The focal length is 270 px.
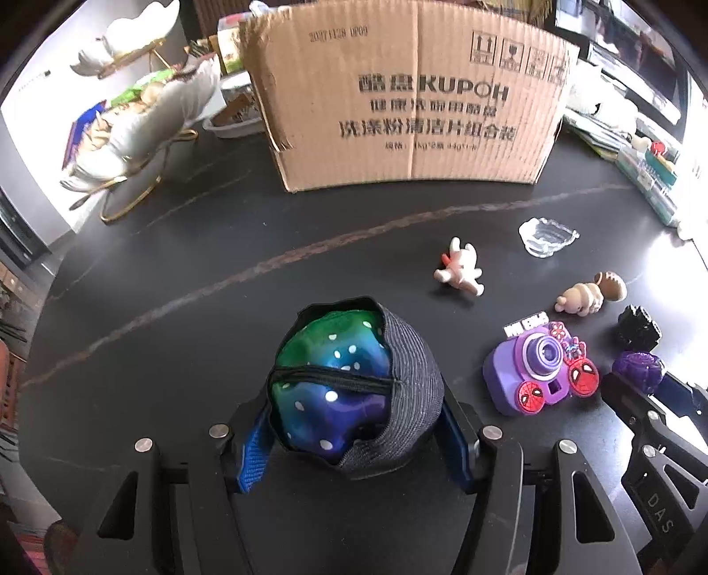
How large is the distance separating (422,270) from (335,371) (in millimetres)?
112

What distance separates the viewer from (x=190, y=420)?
0.132 metres

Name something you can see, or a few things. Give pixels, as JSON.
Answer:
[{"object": "gold stand", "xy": [146, 114]}]

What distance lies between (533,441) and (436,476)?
0.188ft

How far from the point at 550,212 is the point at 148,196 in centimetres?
46.0

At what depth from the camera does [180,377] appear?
14.6 cm

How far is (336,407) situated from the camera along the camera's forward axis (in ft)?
0.230

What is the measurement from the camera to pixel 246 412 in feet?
0.268

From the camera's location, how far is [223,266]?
0.184 metres

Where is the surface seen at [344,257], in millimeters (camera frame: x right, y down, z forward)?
(-7, -33, 177)

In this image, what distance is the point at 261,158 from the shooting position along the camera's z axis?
0.256 metres

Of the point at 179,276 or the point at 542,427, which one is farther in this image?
the point at 179,276

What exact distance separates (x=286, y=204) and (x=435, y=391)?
188 mm

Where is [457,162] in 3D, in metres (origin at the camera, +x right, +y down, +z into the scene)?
(0.082, -0.117, 0.186)

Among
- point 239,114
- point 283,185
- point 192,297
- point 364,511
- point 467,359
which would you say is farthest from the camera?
point 239,114

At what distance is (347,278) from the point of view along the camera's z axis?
16.9 centimetres

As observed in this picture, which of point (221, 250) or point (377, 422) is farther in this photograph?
point (221, 250)

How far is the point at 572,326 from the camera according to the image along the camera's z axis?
0.451 feet
